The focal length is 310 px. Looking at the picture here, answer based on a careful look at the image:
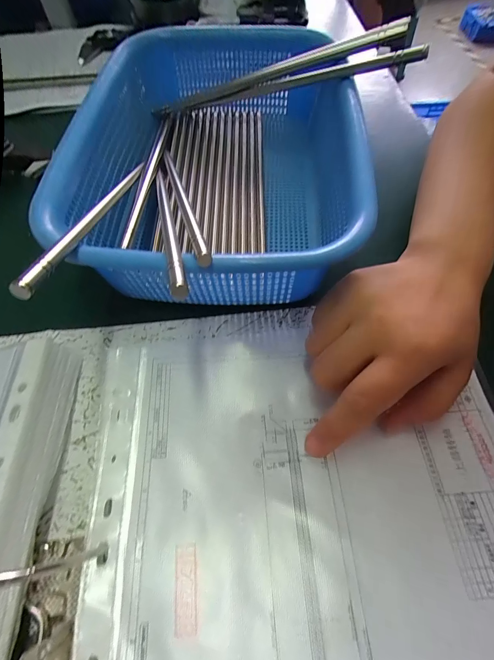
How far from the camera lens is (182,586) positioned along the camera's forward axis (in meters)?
0.149

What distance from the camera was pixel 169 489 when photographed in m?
0.169

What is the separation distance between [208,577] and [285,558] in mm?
39

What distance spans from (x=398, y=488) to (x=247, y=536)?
110 mm

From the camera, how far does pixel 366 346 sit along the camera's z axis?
0.162m

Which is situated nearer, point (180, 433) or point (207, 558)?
point (207, 558)

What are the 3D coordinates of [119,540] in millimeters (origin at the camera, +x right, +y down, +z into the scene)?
(-65, 107, 156)

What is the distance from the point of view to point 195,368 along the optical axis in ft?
0.663

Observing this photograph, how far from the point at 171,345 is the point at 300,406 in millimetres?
95

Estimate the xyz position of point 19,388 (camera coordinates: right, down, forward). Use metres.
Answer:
(-0.125, 0.032, 0.169)

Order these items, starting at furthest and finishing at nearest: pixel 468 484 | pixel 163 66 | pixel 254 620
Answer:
pixel 163 66
pixel 468 484
pixel 254 620

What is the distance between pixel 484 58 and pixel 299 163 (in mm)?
2344

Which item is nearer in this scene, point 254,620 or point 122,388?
point 254,620

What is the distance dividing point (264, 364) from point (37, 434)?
13.5 cm

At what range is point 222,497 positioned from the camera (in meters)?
0.169

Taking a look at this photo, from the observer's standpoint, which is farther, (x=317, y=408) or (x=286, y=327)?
(x=286, y=327)

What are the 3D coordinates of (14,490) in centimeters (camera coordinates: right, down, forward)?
(-11.2, 7.7, 14.8)

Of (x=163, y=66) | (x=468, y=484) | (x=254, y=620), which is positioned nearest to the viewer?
(x=254, y=620)

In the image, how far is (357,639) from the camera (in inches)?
5.51

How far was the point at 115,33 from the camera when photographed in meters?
0.411

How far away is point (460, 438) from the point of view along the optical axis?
178mm

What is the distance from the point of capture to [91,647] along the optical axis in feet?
0.447

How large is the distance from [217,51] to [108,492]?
1.251 ft
